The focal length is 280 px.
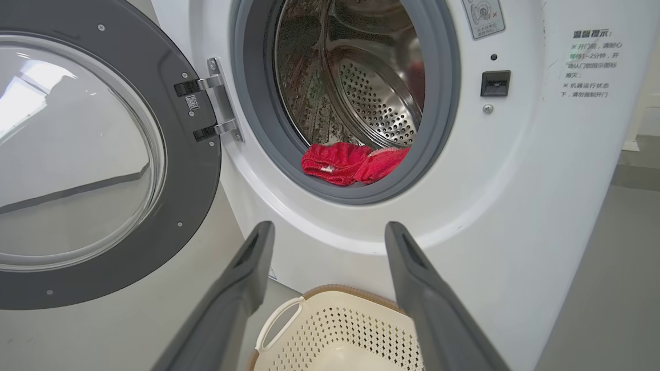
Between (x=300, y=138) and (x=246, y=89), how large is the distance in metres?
0.134

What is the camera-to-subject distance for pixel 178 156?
0.430 meters

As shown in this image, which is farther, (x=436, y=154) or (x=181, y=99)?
(x=181, y=99)

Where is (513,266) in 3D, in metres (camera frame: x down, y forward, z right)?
(0.088, 0.303, 0.198)

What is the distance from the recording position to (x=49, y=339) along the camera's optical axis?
63.2 centimetres

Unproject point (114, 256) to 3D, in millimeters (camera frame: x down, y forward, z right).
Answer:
(110, 412, -334)

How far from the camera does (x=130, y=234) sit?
41.6cm

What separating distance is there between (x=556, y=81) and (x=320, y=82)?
53.4cm

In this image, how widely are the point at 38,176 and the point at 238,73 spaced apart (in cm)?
30.8

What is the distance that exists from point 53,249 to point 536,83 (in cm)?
61.3

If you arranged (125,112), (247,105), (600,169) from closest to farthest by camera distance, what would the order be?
1. (600,169)
2. (125,112)
3. (247,105)

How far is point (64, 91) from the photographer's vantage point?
330 mm

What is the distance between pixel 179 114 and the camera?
1.368 ft

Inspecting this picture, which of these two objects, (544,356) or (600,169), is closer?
(600,169)

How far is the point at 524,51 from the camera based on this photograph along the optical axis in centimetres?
22.3

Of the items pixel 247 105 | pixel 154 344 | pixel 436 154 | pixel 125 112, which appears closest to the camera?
pixel 436 154

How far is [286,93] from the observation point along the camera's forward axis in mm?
510

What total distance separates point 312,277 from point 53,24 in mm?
542

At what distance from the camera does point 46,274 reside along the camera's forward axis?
0.361 m

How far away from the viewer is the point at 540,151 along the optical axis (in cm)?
23.7

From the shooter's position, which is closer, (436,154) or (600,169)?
(600,169)

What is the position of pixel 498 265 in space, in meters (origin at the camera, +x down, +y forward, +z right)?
(0.089, 0.312, 0.188)

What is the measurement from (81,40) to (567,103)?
0.518 metres
